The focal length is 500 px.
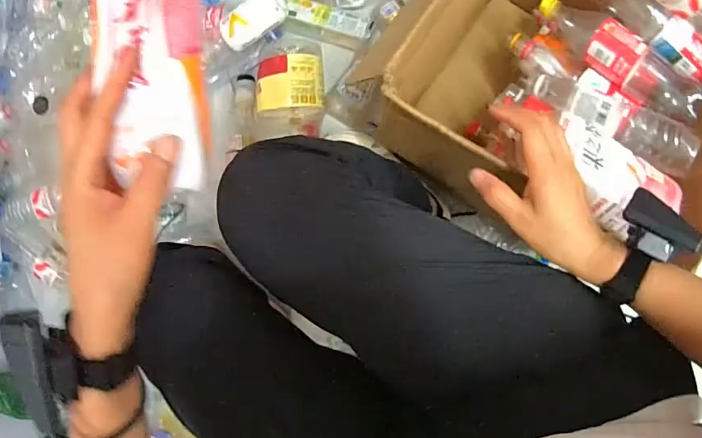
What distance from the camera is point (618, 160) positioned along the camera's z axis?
0.461 meters

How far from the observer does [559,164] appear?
0.365 m

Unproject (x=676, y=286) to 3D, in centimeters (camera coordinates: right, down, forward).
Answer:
(24.7, 6.0, 32.2)

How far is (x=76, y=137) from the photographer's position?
0.802ft

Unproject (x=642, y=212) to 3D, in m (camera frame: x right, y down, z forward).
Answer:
(0.224, -0.001, 0.338)

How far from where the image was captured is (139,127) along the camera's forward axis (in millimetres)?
265

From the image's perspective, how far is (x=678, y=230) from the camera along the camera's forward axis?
0.322 m

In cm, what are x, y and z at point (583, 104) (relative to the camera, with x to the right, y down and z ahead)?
(26.1, -12.8, 50.6)

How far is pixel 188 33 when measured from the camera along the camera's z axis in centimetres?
27.6

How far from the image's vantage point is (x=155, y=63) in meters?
0.261

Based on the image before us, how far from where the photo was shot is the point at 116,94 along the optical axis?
9.81 inches

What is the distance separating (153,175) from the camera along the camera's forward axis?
9.99 inches
